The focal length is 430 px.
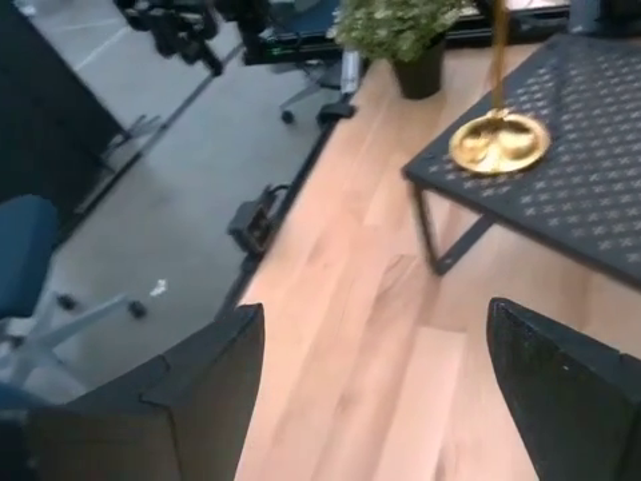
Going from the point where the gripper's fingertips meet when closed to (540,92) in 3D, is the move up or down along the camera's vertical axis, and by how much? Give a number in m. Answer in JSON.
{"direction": "up", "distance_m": 0.141}

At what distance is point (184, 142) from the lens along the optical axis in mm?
2502

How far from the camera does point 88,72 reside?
3698mm

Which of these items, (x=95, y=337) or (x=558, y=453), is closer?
(x=558, y=453)

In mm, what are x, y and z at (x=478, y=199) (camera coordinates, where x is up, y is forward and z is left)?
(28, 297, -110)

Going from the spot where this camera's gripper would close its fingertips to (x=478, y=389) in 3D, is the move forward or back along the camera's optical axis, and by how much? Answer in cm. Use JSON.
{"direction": "forward", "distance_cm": 23.9}

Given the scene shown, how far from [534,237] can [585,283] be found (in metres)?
0.155

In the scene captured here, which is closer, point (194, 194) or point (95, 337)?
point (95, 337)

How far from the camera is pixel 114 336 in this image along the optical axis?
66.11 inches

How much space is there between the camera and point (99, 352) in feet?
5.418

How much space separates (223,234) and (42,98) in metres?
1.217

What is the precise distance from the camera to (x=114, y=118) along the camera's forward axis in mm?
2628

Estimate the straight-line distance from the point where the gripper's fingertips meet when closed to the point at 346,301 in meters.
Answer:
0.339

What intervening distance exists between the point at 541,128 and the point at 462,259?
0.158 m

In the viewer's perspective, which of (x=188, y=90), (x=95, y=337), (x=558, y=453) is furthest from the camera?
(x=188, y=90)

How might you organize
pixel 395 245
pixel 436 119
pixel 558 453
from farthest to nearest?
pixel 436 119
pixel 395 245
pixel 558 453

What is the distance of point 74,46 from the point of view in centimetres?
433.3

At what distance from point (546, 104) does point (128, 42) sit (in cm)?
437.6

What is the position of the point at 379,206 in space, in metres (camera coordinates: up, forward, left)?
(0.041, 0.516, -0.072)

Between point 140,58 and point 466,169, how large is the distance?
388.9 centimetres

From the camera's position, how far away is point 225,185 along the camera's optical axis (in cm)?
211.7

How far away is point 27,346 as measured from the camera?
1.490 meters

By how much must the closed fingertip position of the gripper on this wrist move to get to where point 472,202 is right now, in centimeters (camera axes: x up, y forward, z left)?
(4.6, 19.1, -9.2)

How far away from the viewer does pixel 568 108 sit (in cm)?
32.8

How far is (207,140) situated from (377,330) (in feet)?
7.310

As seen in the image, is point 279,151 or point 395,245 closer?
point 395,245

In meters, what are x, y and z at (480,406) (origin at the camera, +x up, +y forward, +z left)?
(-0.133, 0.338, -0.128)
